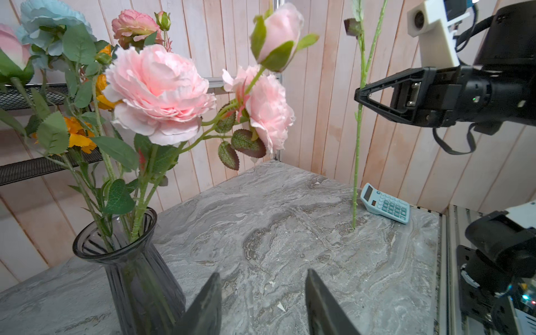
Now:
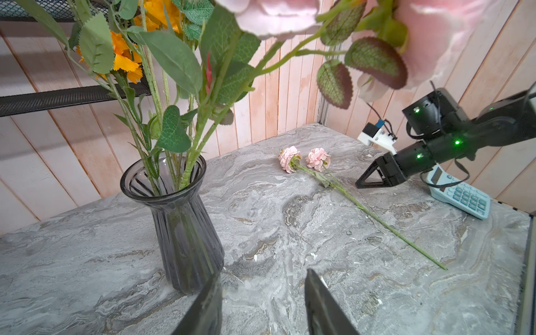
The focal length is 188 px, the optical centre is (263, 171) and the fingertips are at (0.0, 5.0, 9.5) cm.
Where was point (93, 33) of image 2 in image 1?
[50, 126]
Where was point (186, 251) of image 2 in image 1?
[145, 306]
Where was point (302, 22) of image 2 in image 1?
[187, 135]
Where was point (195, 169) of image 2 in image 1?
[148, 220]
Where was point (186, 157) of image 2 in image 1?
[135, 214]
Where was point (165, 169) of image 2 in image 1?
[119, 226]
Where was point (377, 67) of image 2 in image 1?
[245, 147]
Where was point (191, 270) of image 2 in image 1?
[151, 325]
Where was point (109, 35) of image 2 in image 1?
[64, 122]
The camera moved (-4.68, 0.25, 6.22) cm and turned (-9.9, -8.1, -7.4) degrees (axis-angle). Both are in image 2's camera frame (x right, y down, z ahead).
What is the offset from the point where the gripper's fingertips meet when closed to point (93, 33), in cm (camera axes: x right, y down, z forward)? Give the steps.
Match in image 1: (50, 126)
Lens distortion: small, but non-square pixels can throw off triangulation
Depth by eye ≈ 17.9 cm
Right of the camera ≈ -16.2 cm
Down from the camera ≈ -12.3 cm
From the fingertips = (right, down, depth) - fingertips = (-16.2, -12.3, 17.9) - (0.0, 5.0, 9.5) = (-16.2, -17.3, 8.4) cm
Would closing now pinch that exact spot? no
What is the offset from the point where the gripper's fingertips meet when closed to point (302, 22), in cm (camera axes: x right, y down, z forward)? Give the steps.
Match in image 1: (187, 135)
Lens distortion: small
Corrected for the turn = (187, 135) rotated by (9.9, 8.1, 7.4) degrees = (221, 94)
Parallax in x = 221 - 302 = -81 px
Pixels from centre = 221 - 263 = -42 px
Depth = (focal length * move right - pixels from centre * move ahead) / parallax = (188 * (-4.68) - (-42) * 6.22) / (-81) = (-879.84 - (-261.24)) / (-81) = -618.6 / (-81) = 7.6 cm
Right of the camera ≈ 1.6 cm
Down from the camera ≈ -5.7 cm
From the fingertips = (right, down, depth) - fingertips = (1.6, -5.7, 7.6) - (0.0, 5.0, 9.5) = (1.6, -10.7, -1.9) cm
Would closing now pinch that exact spot? no
